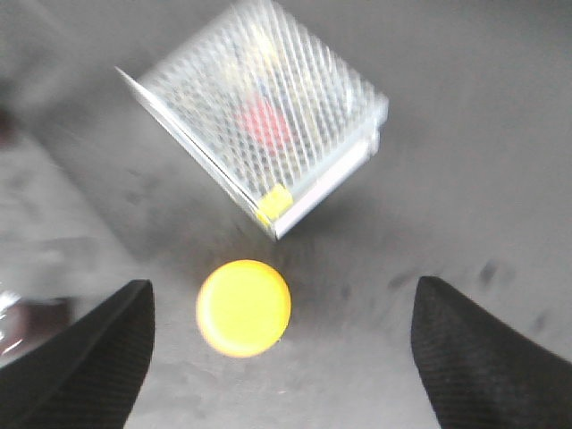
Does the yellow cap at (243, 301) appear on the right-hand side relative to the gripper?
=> No.
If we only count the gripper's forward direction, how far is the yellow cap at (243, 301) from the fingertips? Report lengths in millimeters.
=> 59
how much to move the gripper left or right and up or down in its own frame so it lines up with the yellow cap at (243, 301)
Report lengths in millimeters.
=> left: 17 and down: 37
